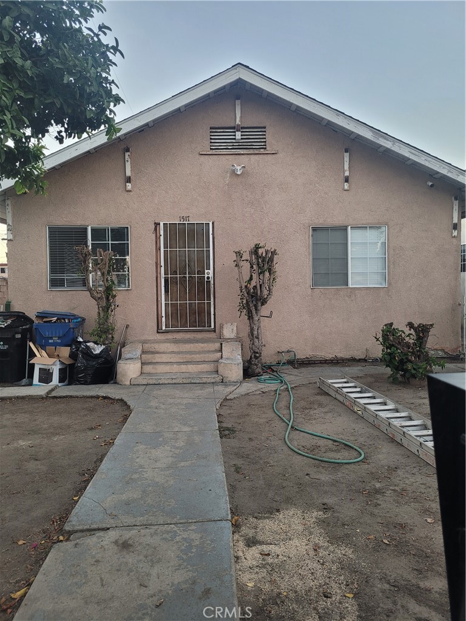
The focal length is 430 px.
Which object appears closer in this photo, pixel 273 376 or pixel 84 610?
pixel 84 610

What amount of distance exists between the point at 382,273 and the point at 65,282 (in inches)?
255

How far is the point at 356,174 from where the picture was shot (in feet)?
29.1

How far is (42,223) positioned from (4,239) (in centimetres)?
115

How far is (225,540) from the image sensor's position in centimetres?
273

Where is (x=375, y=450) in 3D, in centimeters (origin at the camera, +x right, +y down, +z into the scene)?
(147, 144, 448)

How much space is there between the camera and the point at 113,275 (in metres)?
8.49

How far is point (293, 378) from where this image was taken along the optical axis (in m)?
7.75

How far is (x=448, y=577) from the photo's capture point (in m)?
1.23

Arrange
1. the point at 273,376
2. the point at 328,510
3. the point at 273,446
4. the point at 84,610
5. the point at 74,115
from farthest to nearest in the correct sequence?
the point at 273,376, the point at 273,446, the point at 74,115, the point at 328,510, the point at 84,610

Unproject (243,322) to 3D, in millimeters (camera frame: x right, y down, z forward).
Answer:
(204, 241, 8836)

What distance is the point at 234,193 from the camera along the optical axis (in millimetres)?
8734

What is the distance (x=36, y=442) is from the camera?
4891mm

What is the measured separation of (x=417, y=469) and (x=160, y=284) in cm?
606

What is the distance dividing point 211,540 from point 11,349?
620 centimetres

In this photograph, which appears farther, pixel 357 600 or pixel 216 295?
pixel 216 295

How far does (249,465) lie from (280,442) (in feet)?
2.40

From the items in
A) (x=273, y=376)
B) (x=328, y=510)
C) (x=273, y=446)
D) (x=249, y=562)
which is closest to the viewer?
(x=249, y=562)

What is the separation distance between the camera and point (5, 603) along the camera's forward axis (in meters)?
2.33

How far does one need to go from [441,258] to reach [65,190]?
25.3 feet

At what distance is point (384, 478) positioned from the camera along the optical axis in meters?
3.81

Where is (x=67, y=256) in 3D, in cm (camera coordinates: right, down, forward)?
(-329, -108, 865)
